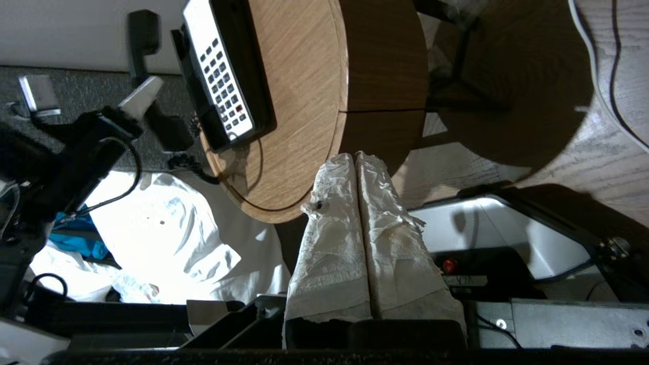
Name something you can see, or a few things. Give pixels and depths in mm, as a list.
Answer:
- handset [143,35]: 432 mm

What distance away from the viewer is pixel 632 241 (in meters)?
0.664

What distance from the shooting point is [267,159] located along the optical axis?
1.566 ft

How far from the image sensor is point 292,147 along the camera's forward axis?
0.427 meters

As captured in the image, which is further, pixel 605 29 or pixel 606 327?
pixel 605 29

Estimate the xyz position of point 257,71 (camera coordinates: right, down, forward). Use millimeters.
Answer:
(-84, -152, 439)

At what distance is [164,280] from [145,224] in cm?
15.7

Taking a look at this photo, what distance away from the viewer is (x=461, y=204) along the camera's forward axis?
24.86 inches

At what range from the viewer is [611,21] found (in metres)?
0.615

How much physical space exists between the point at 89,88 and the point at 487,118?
930 mm

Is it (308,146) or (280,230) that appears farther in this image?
(280,230)

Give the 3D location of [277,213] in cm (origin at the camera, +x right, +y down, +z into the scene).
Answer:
(-6.3, 4.3, 48.0)

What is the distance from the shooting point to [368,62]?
0.347 m

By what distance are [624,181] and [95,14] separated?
1.050m

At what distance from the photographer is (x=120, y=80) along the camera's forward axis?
743 millimetres

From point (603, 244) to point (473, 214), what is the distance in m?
0.201

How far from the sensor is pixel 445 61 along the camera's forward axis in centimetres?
87.2

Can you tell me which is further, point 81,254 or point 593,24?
point 81,254
